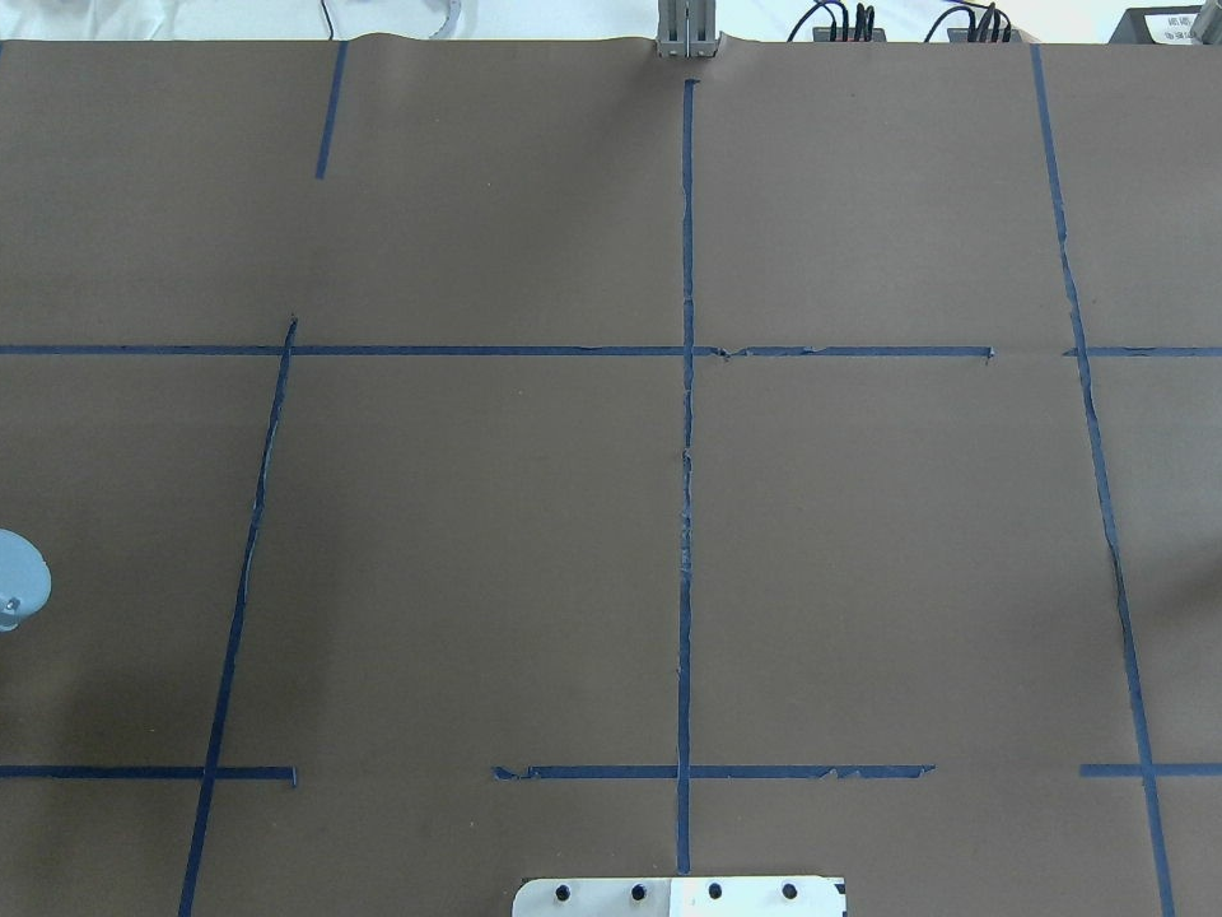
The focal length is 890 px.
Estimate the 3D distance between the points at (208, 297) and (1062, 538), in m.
0.885
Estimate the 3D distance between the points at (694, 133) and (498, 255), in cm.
25.9
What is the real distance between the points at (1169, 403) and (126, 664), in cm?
100.4
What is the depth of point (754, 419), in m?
0.872
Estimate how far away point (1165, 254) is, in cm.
94.1
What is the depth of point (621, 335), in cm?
90.3
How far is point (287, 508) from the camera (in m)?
0.832
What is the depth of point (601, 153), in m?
0.982
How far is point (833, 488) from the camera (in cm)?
85.4
